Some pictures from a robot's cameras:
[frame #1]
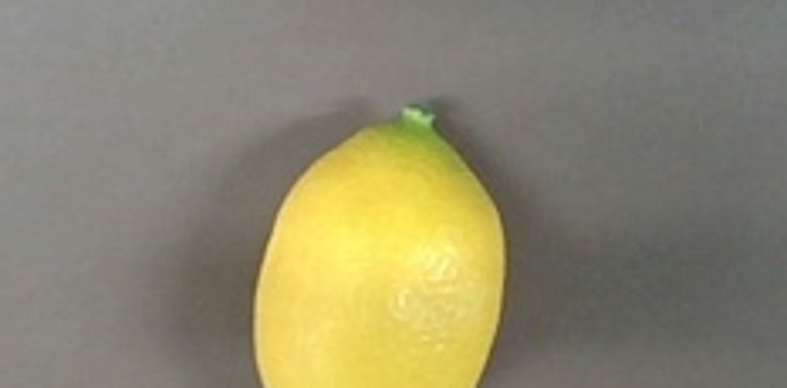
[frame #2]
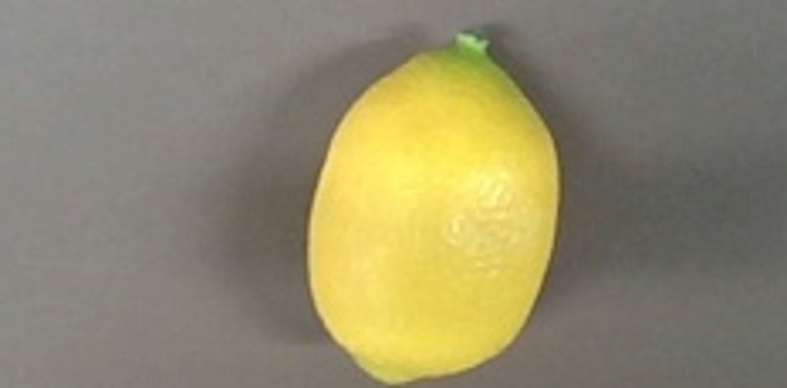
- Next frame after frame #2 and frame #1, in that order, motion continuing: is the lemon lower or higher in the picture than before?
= lower
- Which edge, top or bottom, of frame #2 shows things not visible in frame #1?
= bottom
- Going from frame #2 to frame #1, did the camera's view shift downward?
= no
